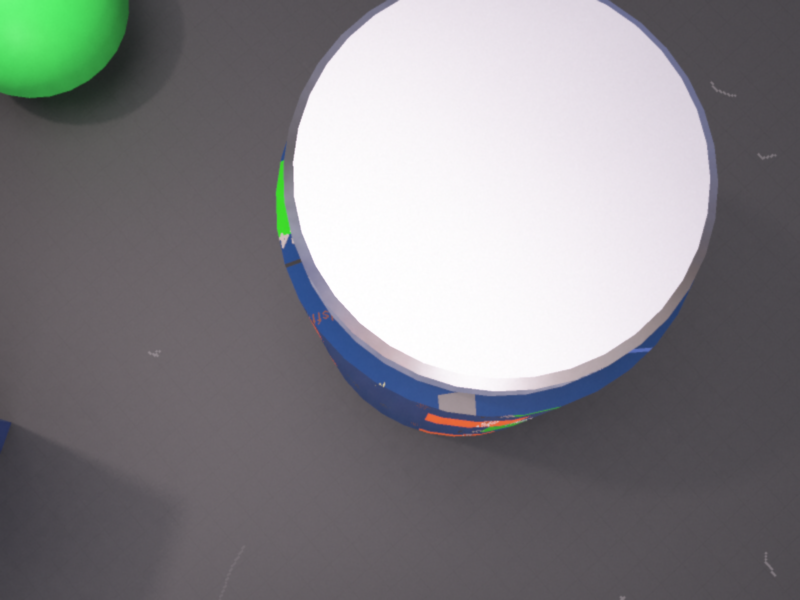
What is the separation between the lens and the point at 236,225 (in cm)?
30.9

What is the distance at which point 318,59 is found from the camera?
0.32 meters

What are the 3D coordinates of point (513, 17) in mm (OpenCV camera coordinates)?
(20, -50, 182)

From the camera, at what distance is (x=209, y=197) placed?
310 millimetres

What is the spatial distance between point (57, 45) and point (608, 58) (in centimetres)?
16.1

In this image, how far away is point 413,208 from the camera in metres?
0.18

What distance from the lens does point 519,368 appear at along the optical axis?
172 millimetres

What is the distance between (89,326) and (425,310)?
0.16 meters

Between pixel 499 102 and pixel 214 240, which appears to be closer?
pixel 499 102

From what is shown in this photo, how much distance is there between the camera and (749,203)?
31.1 centimetres

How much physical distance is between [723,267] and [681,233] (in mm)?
141

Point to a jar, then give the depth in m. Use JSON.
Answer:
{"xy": [493, 205], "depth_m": 0.176}

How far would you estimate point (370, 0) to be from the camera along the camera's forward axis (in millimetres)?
321

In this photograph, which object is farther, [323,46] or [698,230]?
[323,46]

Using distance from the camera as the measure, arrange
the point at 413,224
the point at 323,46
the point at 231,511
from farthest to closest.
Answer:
the point at 323,46
the point at 231,511
the point at 413,224

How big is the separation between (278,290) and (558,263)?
0.14 metres

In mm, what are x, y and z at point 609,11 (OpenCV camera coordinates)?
(37, -51, 182)

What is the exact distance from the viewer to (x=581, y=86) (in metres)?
0.18
